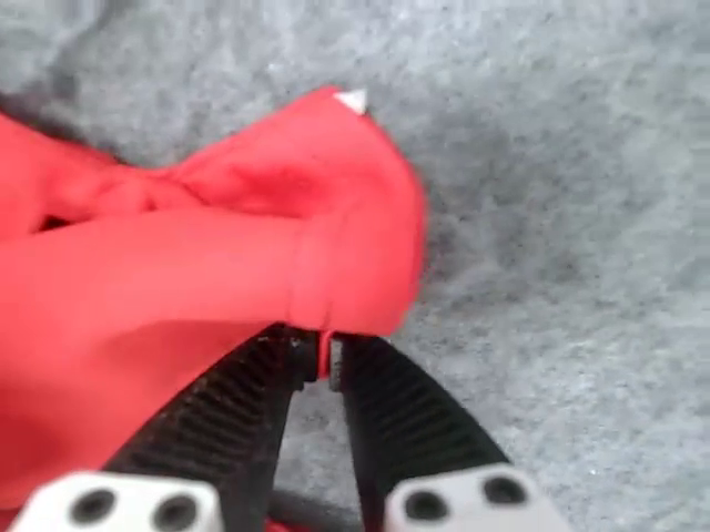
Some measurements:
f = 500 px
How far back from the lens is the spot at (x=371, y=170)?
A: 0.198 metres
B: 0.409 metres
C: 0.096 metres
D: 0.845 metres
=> C
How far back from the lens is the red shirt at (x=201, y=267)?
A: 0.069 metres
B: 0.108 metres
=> B
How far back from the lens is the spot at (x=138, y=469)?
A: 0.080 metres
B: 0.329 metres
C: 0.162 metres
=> A
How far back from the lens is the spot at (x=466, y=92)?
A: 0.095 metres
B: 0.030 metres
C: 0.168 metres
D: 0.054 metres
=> A
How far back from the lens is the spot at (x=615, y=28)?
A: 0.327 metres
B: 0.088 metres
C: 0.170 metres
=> B
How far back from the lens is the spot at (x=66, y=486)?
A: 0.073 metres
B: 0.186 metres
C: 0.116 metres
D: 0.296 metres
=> A
